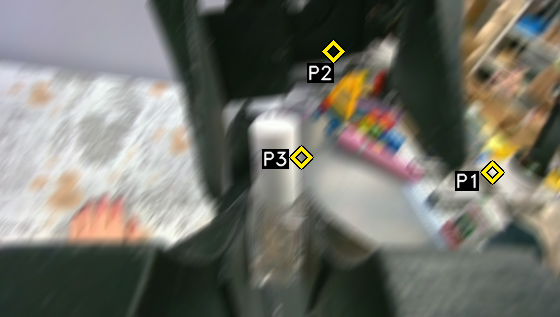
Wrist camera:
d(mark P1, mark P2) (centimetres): 87.4
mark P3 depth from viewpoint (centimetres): 68.8
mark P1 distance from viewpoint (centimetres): 81.5
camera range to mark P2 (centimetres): 17.0
